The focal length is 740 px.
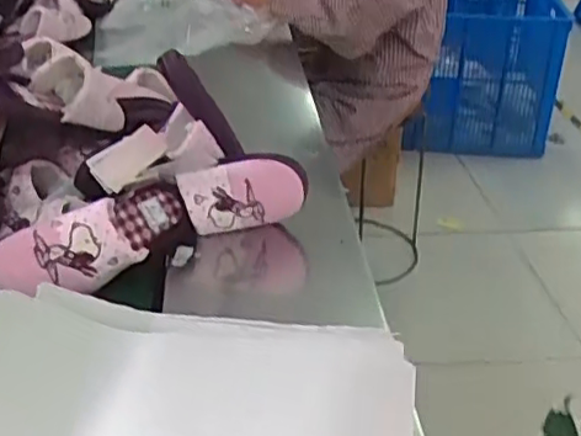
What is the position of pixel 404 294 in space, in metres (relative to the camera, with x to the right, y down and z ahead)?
(0.344, 0.233, 2.238)

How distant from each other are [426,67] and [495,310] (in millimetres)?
814

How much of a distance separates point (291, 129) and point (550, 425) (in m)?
1.275

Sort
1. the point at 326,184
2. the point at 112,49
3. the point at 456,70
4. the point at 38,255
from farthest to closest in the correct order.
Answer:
the point at 456,70, the point at 112,49, the point at 326,184, the point at 38,255

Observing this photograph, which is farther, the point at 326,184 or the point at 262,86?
the point at 262,86

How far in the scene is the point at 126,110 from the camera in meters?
1.065

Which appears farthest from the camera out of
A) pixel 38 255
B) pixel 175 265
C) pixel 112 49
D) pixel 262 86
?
pixel 112 49

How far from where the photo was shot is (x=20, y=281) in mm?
786

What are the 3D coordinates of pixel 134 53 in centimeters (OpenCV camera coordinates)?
(-32.7, -34.5, 155.7)

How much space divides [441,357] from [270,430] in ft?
5.324

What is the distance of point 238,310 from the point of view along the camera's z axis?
0.947 meters

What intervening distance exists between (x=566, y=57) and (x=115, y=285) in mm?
1991

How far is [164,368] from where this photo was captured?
0.682m

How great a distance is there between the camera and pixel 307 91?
1.478 metres

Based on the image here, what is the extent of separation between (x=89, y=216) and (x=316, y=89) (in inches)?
37.27

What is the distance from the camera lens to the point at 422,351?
7.247ft

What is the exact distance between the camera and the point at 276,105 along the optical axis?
1482 mm

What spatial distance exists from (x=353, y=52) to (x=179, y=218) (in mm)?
797

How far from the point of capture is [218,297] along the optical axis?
3.065ft

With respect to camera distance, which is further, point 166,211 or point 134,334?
point 166,211

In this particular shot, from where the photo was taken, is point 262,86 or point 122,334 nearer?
point 122,334

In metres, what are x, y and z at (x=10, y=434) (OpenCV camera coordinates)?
(-0.235, 0.181, 0.622)

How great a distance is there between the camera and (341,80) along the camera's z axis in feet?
5.384
